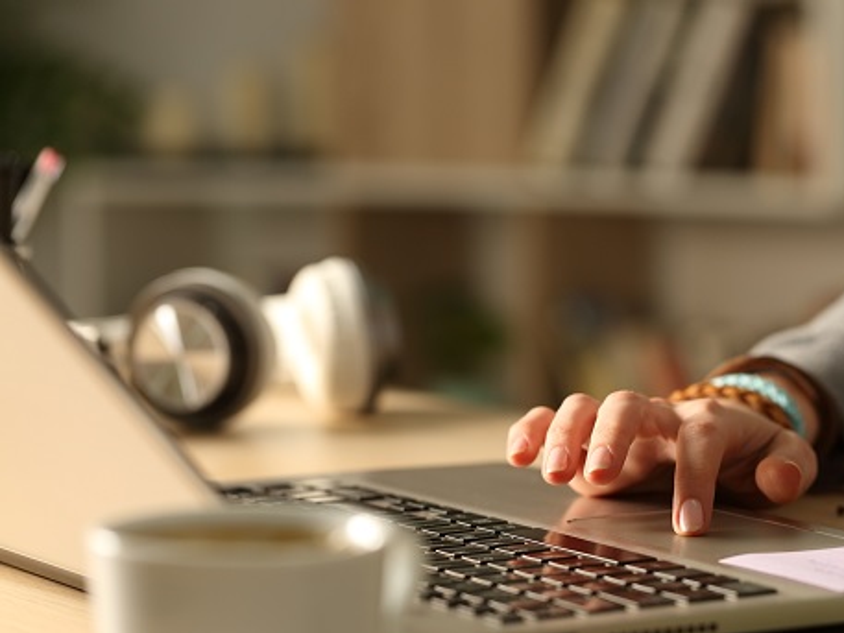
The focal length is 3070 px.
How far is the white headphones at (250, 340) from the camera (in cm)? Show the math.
Opposite edges: (81, 336), (390, 303)
True size ≈ 17.6 cm
Size in the image = √((390 - 81)² + (336 - 303)²) = 311 px
Distance = focal length · true size / size in the image = 3070 · 17.6 / 311 = 173.7 cm
